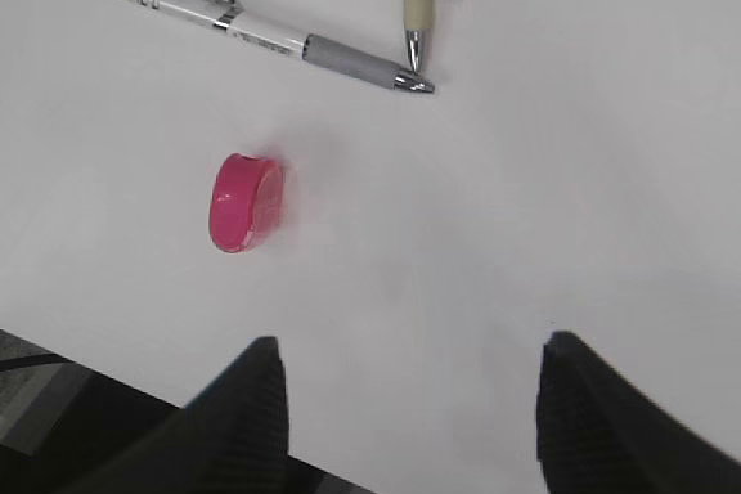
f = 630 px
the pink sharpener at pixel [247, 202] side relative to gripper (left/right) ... left
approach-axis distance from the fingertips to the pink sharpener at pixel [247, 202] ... 138mm
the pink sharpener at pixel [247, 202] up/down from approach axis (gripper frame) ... down by 26mm
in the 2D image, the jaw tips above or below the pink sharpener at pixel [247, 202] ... below
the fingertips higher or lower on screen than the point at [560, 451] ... higher
